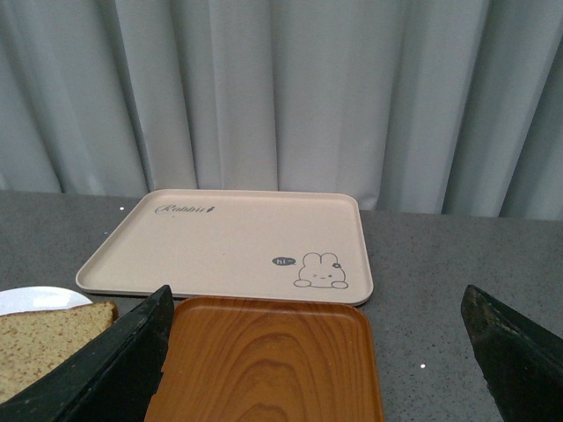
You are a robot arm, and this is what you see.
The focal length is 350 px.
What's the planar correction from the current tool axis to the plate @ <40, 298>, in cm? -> Left by 29.3cm; down by 21.9cm.
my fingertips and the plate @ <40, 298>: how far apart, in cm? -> Approximately 43.0cm.
